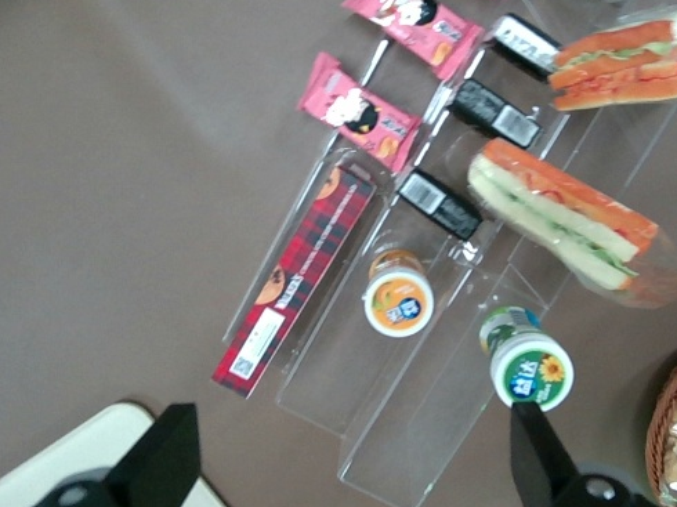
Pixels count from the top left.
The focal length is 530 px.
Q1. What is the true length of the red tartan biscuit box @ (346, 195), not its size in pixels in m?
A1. Approximately 0.234 m

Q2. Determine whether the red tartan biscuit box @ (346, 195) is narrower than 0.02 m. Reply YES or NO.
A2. NO

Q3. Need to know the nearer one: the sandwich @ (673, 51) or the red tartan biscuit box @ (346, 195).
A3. The sandwich

